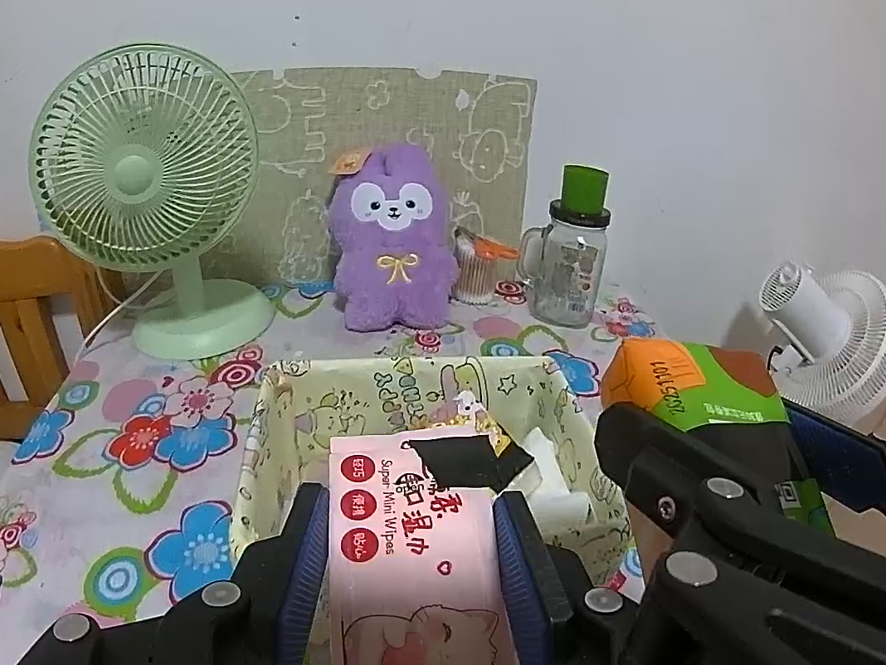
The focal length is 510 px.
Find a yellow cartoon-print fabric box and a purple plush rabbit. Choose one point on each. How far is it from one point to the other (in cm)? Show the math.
Yellow cartoon-print fabric box: pixel (308, 404), depth: about 33.9 cm
Purple plush rabbit: pixel (395, 273), depth: about 54.2 cm
Difference in the image plane: about 13.7 cm
Depth difference = 54.2 - 33.9 = 20.3 cm
Straight-line distance = sqrt(difference in the image plane^2 + depth difference^2) = sqrt(13.7^2 + 20.3^2) = 24.5 cm
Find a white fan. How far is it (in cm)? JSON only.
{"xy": [842, 322], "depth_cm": 59.0}
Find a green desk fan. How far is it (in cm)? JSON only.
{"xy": [146, 146], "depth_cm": 35.2}
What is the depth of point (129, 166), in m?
0.351
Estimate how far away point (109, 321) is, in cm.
57.4
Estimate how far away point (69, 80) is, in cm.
30.5
